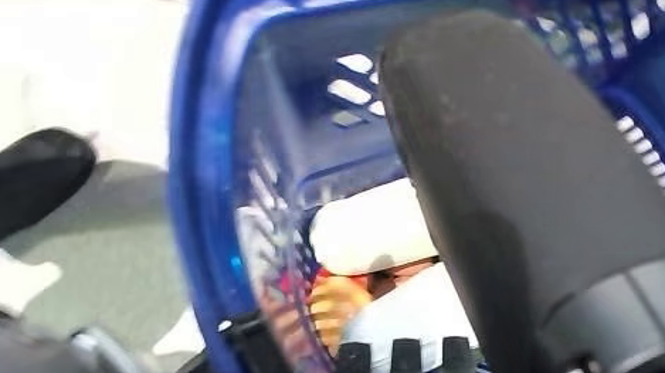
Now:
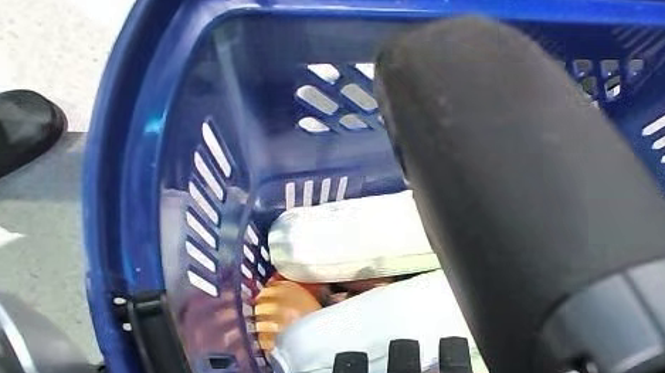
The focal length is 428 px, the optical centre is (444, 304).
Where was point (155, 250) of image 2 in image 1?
[241, 273]
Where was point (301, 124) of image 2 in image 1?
[335, 119]
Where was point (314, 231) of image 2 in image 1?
[348, 224]
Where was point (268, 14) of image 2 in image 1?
[300, 15]
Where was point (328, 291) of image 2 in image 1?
[374, 281]
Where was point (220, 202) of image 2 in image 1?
[273, 209]
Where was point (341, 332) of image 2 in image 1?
[401, 318]
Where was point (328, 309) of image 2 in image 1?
[379, 301]
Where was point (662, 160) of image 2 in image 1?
out of view
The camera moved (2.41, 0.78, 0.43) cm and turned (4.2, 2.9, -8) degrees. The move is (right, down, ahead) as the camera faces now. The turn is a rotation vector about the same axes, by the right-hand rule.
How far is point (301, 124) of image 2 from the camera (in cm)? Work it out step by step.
In image 1: (335, 119)
Lens distortion: small
Corrected for the turn = (335, 119) rotated by (-4.2, -2.9, 8) degrees = (340, 139)
Shift in x = 340 − 301 = 39 px
Pixels from centre = 340 − 444 = -104 px
Depth = (focal length × move right − pixels from centre × move ahead) / shift = (428 × 2.41 − (-104) × 0.43) / 39 = (1031.48 − (-44.72)) / 39 = 1076.2 / 39 = 27.6 cm
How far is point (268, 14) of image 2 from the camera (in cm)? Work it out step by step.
In image 1: (300, 15)
Lens distortion: small
Corrected for the turn = (300, 15) rotated by (-4.2, -2.9, 8) degrees = (321, 37)
Shift in x = 321 − 268 = 53 px
Pixels from centre = 321 − 444 = -123 px
Depth = (focal length × move right − pixels from centre × move ahead) / shift = (428 × 2.41 − (-123) × 0.43) / 53 = (1031.48 − (-52.89)) / 53 = 1084.37 / 53 = 20.5 cm
